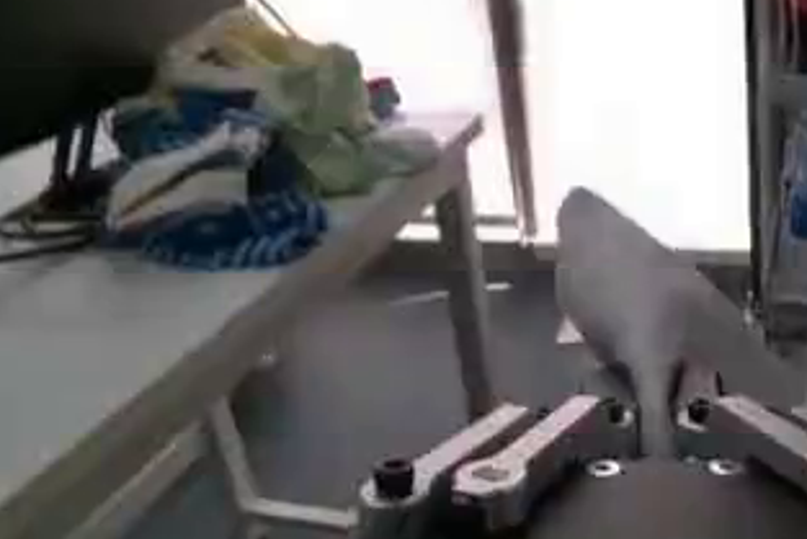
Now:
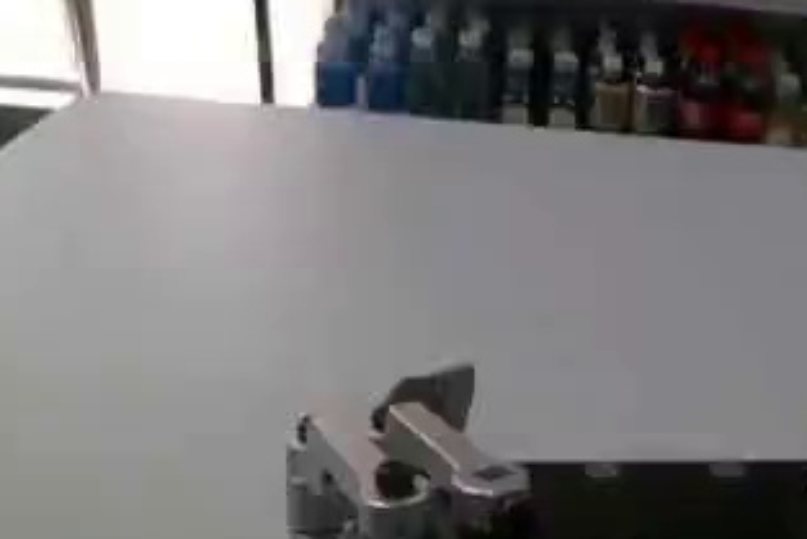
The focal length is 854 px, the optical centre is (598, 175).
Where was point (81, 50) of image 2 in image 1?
[520, 190]
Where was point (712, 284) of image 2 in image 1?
out of view
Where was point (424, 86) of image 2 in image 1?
out of view
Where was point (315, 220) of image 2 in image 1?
out of view
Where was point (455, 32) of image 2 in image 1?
out of view
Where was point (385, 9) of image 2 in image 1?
out of view
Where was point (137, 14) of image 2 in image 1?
[566, 153]
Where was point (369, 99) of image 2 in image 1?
out of view
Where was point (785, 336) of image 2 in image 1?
out of view
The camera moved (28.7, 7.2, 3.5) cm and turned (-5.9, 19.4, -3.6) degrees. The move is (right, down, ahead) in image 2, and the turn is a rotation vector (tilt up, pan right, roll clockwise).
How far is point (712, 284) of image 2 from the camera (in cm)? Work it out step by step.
In image 1: out of view, so can't triangulate
Depth ≈ 43.7 cm
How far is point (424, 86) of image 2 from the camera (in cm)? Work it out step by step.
In image 1: out of view, so can't triangulate
Depth ≈ 135.0 cm
